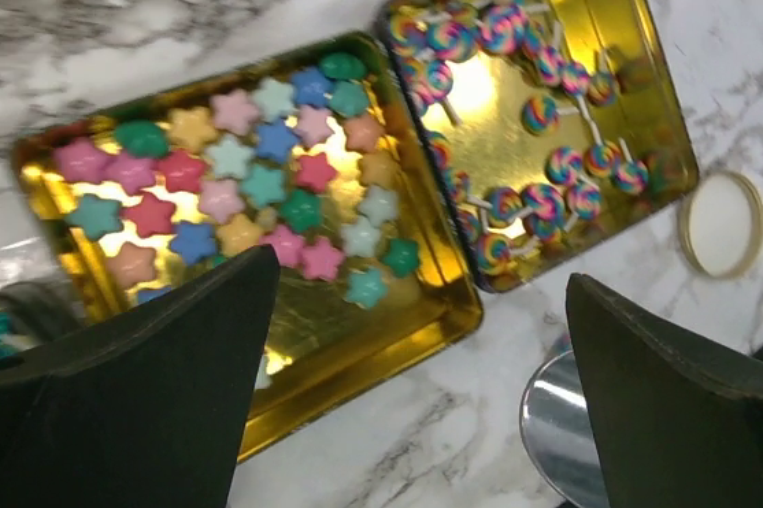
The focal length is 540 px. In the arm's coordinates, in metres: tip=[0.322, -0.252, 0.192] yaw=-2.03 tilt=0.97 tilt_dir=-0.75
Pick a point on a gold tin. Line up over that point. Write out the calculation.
Gold tin: pixel (332, 349)
Spot straight below the gripper: (318, 265)
Gap right in the image ≈ 0.011 m
Gap up in the image ≈ -0.049 m
Image right, in the arm's axes = (cos(yaw), sin(yaw)) = (cos(-2.03), sin(-2.03)) = (-0.443, -0.896)
Image up, in the arm's axes = (-sin(yaw), cos(yaw)) = (0.896, -0.443)
Move = gap right * image right + gap up * image up = 0.011 * (-0.443, -0.896) + (-0.049) * (0.896, -0.443) = (-0.049, 0.012) m
Goal = tip + move = (0.322, -0.252) + (-0.049, 0.012) = (0.273, -0.240) m
Distance to move = sqrt((-0.049)^2 + 0.012^2) = 0.050 m
Lined up already (within 0.02 m)? 0.050 >= 0.02, so no
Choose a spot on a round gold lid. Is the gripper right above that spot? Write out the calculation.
Round gold lid: pixel (722, 223)
Spot straight below the gripper: (318, 265)
Gap right in the image ≈ 0.323 m
Gap up in the image ≈ 0.025 m
Image right, in the arm's axes = (cos(yaw), sin(yaw)) = (cos(-2.03), sin(-2.03)) = (-0.443, -0.896)
Image up, in the arm's axes = (-sin(yaw), cos(yaw)) = (0.896, -0.443)
Move = gap right * image right + gap up * image up = 0.323 * (-0.443, -0.896) + 0.025 * (0.896, -0.443) = (-0.121, -0.300) m
Goal = tip + move = (0.322, -0.252) + (-0.121, -0.300) = (0.201, -0.552) m
Distance to move = sqrt((-0.121)^2 + (-0.300)^2) = 0.323 m
Lined up (within 0.02 m)? 0.323 >= 0.02, so no
